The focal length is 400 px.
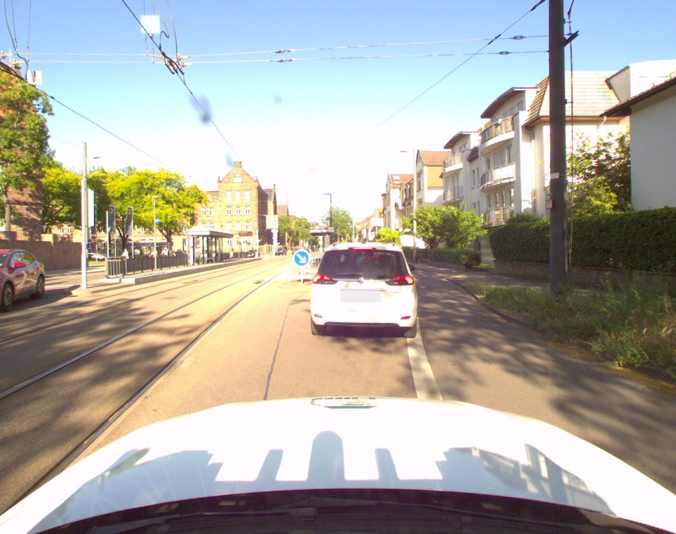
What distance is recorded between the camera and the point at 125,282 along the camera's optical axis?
17613mm

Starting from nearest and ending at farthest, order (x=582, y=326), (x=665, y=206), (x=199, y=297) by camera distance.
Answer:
(x=582, y=326) → (x=665, y=206) → (x=199, y=297)

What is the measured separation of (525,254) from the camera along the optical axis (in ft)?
52.9

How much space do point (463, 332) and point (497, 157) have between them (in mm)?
24170

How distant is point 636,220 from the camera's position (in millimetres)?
10295

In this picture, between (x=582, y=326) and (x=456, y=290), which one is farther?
(x=456, y=290)

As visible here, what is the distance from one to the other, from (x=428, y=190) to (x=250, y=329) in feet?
147

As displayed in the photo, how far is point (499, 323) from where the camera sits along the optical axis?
8237mm

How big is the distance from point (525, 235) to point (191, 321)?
13.0 meters

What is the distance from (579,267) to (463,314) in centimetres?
614

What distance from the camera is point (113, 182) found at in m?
52.2

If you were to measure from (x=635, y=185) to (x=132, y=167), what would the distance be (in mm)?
59956

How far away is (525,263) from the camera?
53.3ft

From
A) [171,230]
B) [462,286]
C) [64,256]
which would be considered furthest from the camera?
[171,230]

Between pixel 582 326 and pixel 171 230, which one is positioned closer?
pixel 582 326

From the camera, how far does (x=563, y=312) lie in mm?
7389

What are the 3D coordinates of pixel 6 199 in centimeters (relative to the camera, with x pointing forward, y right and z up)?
(3161, -2635, 536)

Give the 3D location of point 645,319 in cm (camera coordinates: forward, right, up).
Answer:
(553, 421, -70)

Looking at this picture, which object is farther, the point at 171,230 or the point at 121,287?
the point at 171,230

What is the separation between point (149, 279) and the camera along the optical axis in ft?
62.7

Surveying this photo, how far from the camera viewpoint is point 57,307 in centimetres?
1138

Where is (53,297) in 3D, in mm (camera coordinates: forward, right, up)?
(13345, -9413, -973)

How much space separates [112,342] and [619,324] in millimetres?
7747
